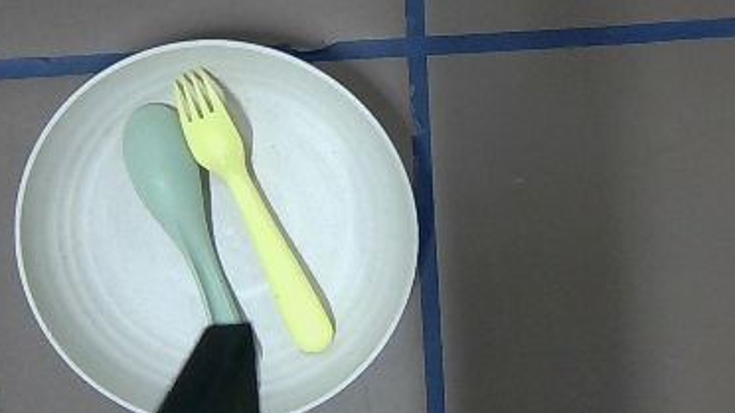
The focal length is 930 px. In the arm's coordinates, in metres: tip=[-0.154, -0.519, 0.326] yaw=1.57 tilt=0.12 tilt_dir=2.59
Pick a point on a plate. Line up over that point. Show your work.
Plate: pixel (348, 224)
Spot straight below the gripper: (460, 133)
Gap right in the picture ~ -0.060 m
Gap up in the picture ~ -0.046 m
Picture right, in the arm's axes = (cos(yaw), sin(yaw)) = (cos(1.57), sin(1.57)) = (0.001, 1.000)
Picture up, in the arm's axes = (-sin(yaw), cos(yaw)) = (-1.000, 0.001)
Move = gap right * picture right + gap up * picture up = -0.060 * (0.001, 1.000) + (-0.046) * (-1.000, 0.001) = (0.046, -0.060) m
Goal = tip + move = (-0.154, -0.519) + (0.046, -0.060) = (-0.108, -0.579) m
Distance to move = sqrt(0.046**2 + (-0.060)**2) = 0.076 m
Lined up before moving (within 0.02 m)? 0.076 >= 0.02, so no
